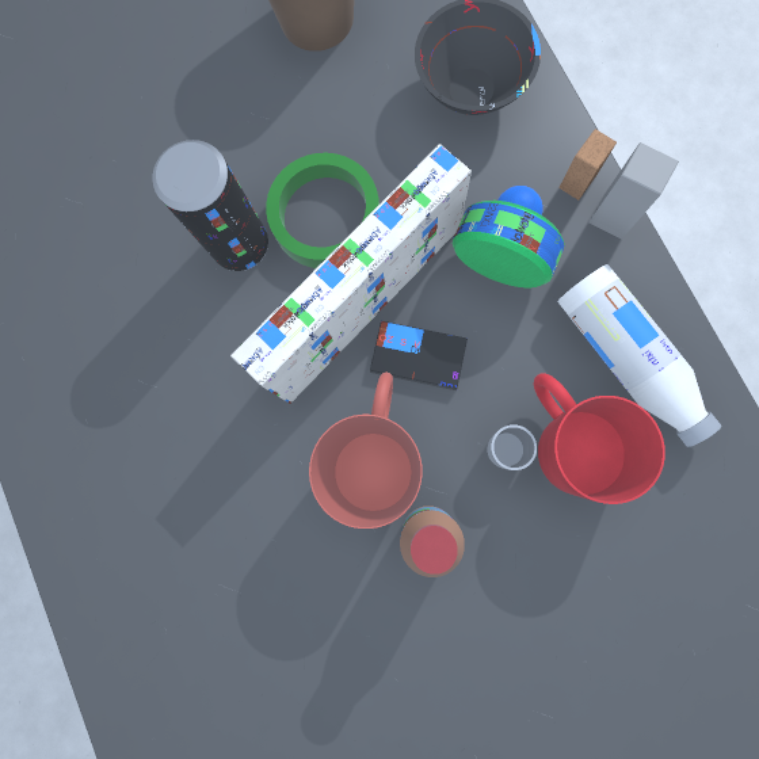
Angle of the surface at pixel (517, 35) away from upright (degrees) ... 26
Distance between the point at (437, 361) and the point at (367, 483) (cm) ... 11.7
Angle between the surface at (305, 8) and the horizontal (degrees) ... 84
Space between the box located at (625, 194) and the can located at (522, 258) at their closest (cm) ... 5.1
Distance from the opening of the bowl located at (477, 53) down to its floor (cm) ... 4.8
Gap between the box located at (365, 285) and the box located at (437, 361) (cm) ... 0.9
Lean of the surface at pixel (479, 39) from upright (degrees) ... 33
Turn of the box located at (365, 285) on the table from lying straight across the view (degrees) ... 46
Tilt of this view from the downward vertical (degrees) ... 9
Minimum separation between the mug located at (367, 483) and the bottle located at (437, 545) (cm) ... 0.6
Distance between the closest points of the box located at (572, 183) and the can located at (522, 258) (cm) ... 6.3
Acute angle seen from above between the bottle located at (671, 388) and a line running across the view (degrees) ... 55
